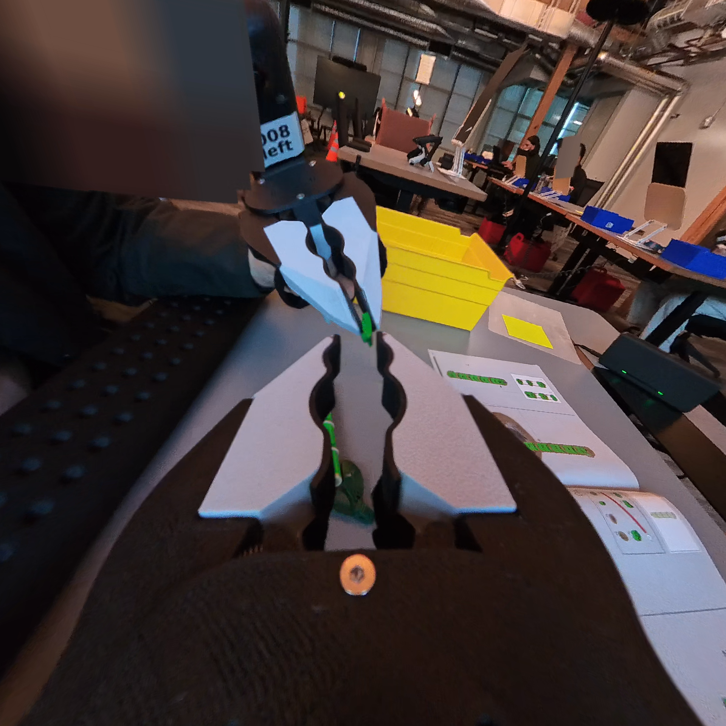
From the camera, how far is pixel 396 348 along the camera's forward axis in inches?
4.72

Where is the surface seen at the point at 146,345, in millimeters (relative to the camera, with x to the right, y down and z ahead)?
(-193, -16, 272)

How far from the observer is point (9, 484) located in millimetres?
167

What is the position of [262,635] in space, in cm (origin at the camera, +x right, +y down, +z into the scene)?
(-1.4, 3.9, 4.4)

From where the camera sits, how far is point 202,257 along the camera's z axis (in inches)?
12.28

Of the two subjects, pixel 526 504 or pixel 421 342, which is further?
pixel 421 342

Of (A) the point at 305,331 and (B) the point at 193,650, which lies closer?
(B) the point at 193,650

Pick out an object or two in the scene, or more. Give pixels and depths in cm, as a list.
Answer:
- table [425, 337]: 44.0 cm

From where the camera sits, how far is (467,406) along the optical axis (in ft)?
0.299

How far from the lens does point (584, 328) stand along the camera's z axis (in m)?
0.616

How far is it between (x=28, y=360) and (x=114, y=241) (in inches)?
5.68

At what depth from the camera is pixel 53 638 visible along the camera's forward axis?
142 millimetres

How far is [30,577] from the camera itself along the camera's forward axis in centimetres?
14.3

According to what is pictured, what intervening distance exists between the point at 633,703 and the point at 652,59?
8.084 meters

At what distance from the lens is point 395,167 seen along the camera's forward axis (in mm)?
1441

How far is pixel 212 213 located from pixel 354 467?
0.312 m

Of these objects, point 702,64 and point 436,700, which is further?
point 702,64

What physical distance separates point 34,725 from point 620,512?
1.133 feet
